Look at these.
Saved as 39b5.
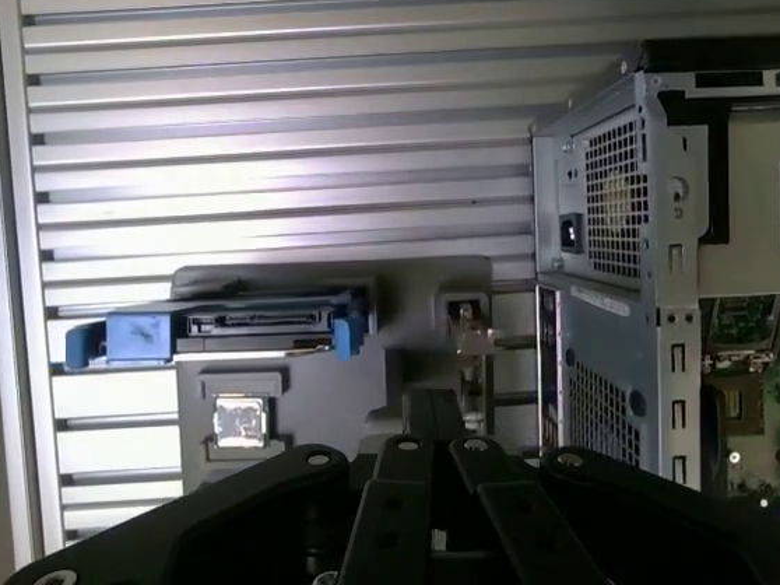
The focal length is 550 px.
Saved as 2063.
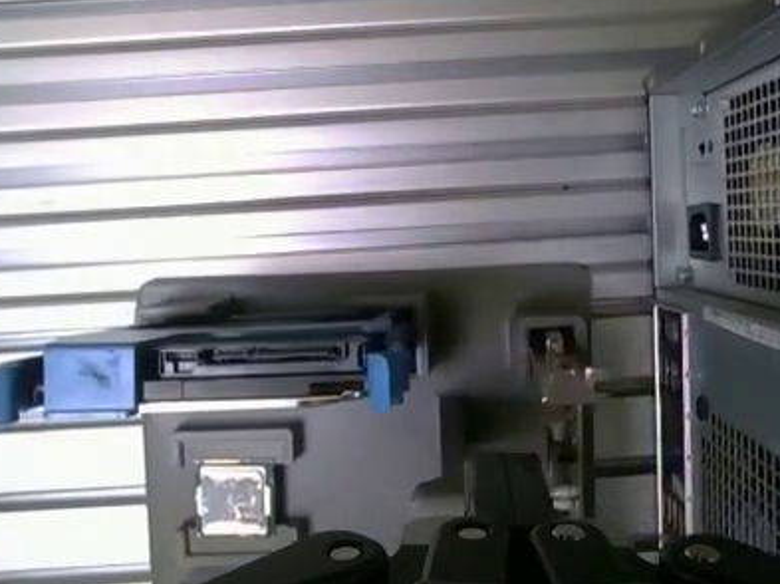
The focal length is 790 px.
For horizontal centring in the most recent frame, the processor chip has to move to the right.
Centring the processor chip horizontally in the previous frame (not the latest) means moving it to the right.
